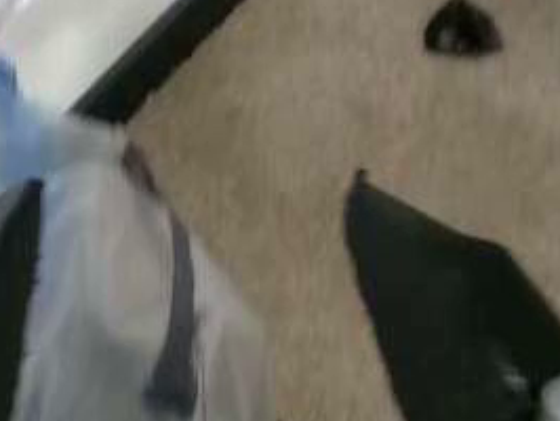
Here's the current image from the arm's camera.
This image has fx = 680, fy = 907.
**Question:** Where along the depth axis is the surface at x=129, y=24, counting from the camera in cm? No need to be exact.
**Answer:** Estimated at 58 centimeters.

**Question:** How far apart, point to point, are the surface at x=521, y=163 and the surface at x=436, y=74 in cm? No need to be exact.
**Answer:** Roughly 10 centimeters.

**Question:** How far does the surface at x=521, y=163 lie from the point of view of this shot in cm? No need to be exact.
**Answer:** 59 centimeters.

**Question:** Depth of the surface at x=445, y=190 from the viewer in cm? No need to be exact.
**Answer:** Looks like 58 centimeters.

